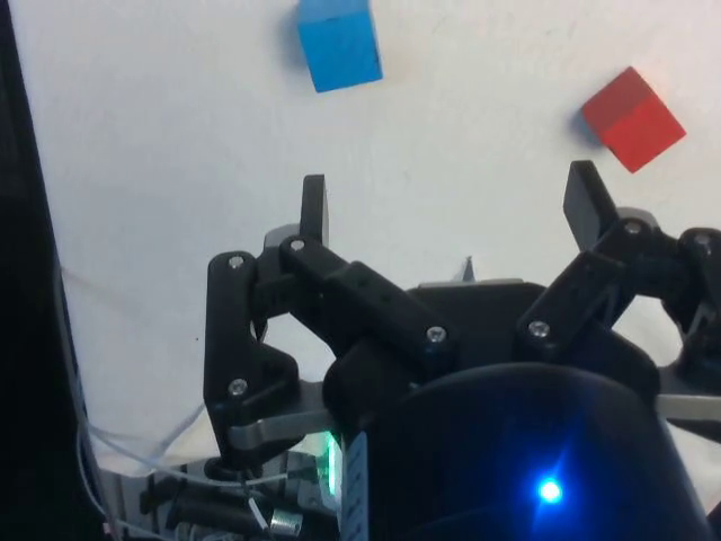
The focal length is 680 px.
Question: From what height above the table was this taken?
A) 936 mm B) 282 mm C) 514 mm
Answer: C) 514 mm

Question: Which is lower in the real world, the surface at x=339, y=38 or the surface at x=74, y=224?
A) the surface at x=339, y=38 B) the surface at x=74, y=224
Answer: B) the surface at x=74, y=224

